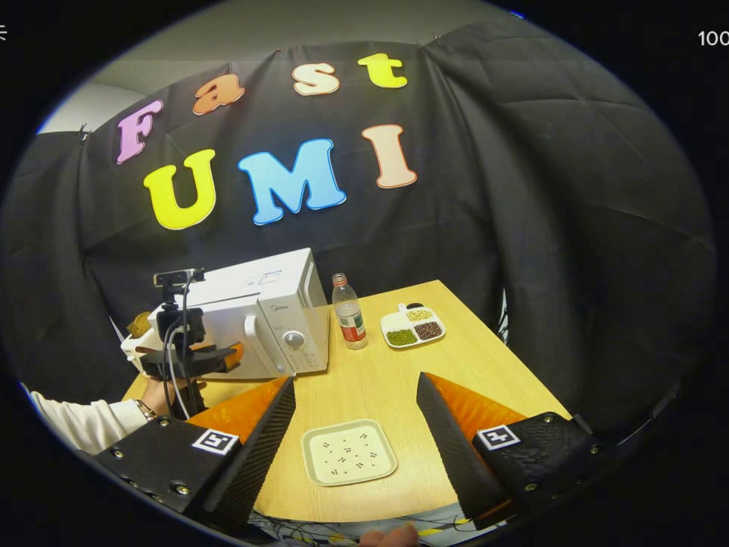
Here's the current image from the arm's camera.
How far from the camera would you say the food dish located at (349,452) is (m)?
approximately 0.294m
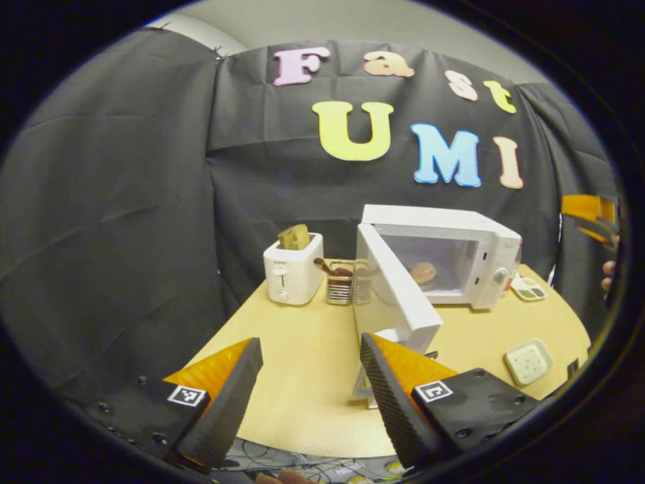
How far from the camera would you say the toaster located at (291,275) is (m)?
approximately 0.574m
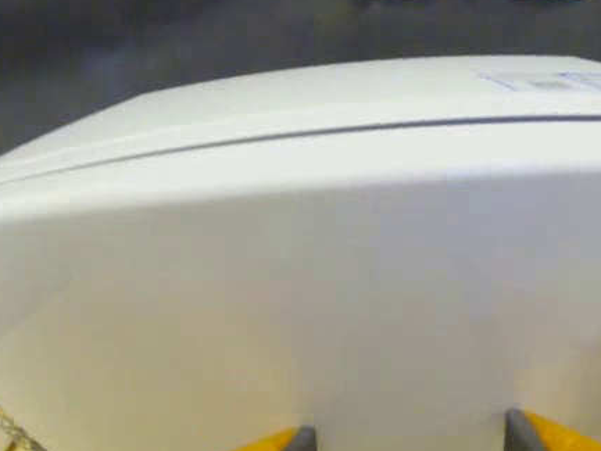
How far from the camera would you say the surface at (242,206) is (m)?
approximately 0.113m
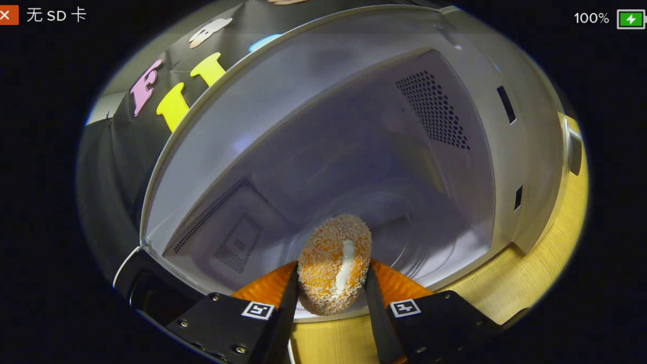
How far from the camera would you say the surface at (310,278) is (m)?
approximately 0.104m
